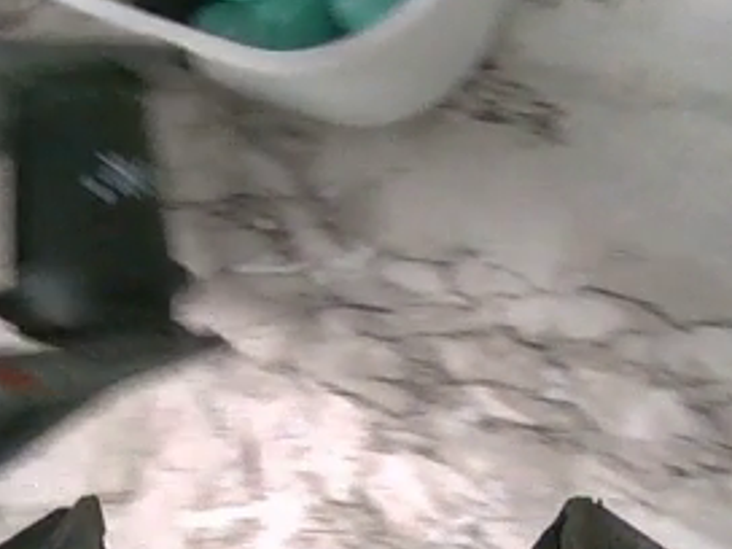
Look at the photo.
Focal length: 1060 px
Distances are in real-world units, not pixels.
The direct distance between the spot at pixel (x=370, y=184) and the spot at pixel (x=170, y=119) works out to 83 millimetres.
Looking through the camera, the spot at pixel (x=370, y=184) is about 347 millimetres away.
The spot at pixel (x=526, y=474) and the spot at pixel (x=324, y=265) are 95 millimetres apart.
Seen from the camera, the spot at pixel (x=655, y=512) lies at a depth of 284 millimetres.
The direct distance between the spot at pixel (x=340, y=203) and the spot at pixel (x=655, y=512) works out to 139 millimetres.
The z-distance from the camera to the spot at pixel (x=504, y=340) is 314 millimetres.
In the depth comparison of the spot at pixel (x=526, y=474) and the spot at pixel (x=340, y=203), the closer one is the spot at pixel (x=526, y=474).
